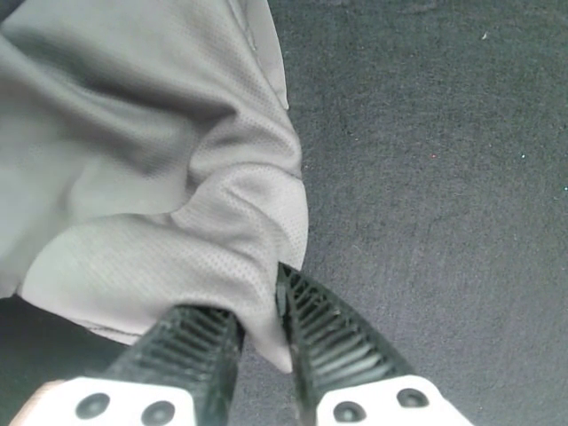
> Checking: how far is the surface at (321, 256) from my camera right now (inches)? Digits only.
8.5
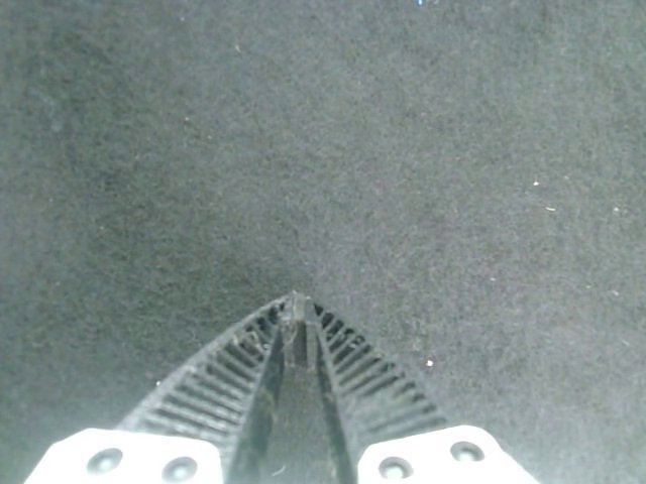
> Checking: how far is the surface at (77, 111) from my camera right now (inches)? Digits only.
6.4
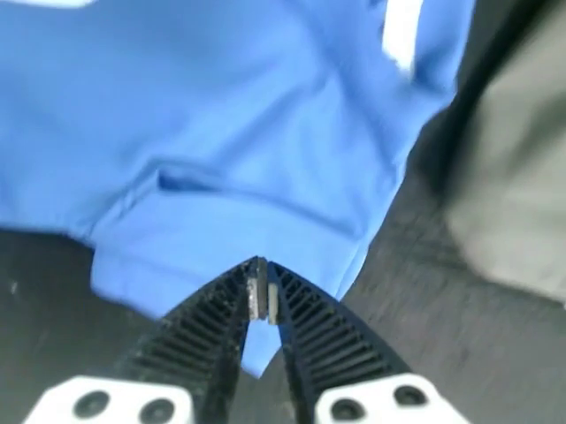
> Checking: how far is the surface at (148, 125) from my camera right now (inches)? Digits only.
7.7
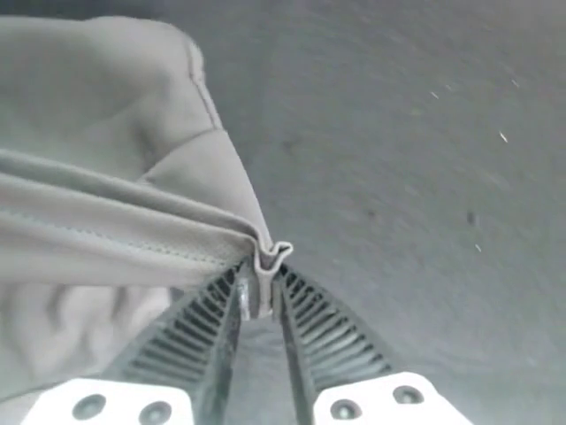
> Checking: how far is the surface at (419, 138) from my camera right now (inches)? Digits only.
9.8
